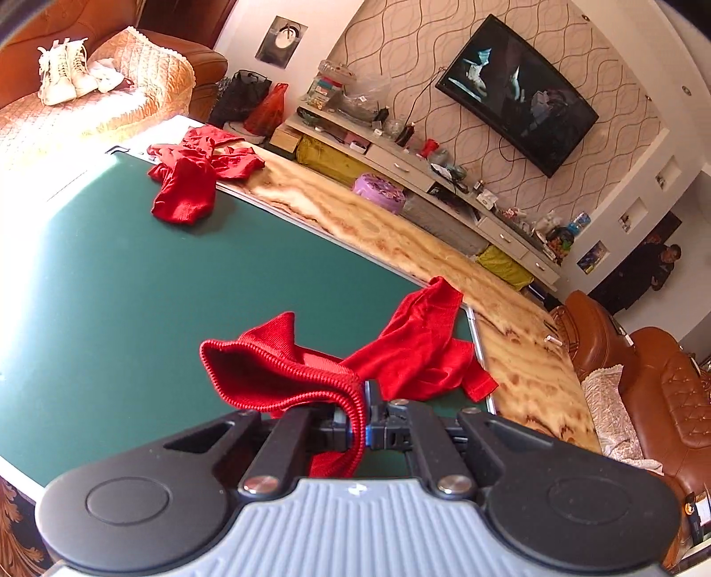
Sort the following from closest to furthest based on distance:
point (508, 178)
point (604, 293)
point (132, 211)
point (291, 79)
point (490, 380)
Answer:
point (132, 211), point (490, 380), point (291, 79), point (508, 178), point (604, 293)

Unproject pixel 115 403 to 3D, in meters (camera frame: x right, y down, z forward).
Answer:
(-0.244, 0.096, 0.254)

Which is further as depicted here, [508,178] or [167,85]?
[508,178]

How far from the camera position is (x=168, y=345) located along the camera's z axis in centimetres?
32.9

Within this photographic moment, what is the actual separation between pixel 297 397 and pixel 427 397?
41.2cm

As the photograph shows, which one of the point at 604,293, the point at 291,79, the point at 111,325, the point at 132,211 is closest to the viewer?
the point at 111,325

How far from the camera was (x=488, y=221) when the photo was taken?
2.137 metres

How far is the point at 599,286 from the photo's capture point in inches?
108.07

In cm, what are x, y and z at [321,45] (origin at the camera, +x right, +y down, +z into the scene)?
(-24.1, -167.7, 160.8)

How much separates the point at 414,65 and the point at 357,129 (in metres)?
0.637

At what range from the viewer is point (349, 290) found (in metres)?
0.559

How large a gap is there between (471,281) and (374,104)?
1582 mm

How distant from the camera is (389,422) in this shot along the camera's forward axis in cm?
9.7

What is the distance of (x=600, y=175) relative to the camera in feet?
6.733

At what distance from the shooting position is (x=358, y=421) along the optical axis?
0.320 ft

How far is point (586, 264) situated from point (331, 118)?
256.8 cm

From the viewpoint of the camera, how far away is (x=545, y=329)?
1012 millimetres

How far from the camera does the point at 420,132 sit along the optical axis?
2.057 metres

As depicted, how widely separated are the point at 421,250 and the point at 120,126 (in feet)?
3.452

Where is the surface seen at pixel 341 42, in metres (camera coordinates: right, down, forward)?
(-0.121, -1.725, 1.639)

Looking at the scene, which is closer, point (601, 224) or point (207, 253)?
point (207, 253)

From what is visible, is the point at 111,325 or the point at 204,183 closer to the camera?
the point at 111,325

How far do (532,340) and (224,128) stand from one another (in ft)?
6.579
